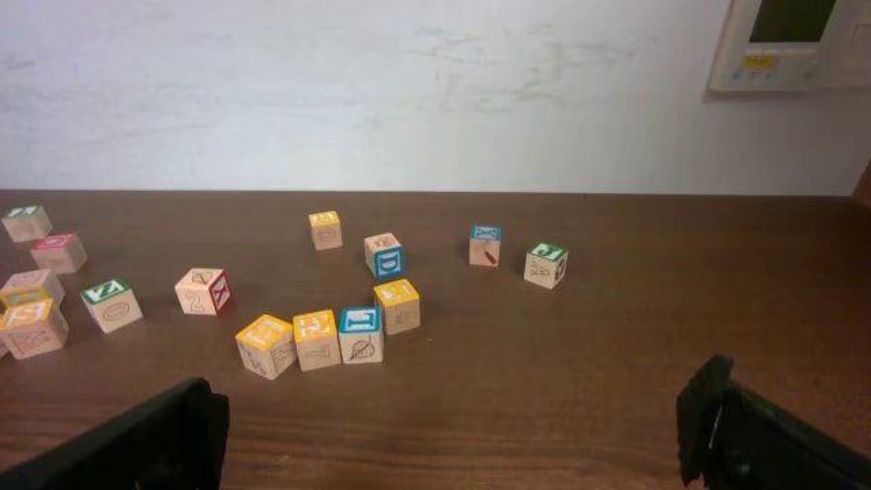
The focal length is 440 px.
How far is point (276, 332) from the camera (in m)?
0.324
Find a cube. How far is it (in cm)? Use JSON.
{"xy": [361, 334], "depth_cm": 32.4}
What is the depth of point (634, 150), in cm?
59.1
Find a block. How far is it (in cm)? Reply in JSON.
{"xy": [264, 339], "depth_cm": 31.8}
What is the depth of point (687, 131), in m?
0.576
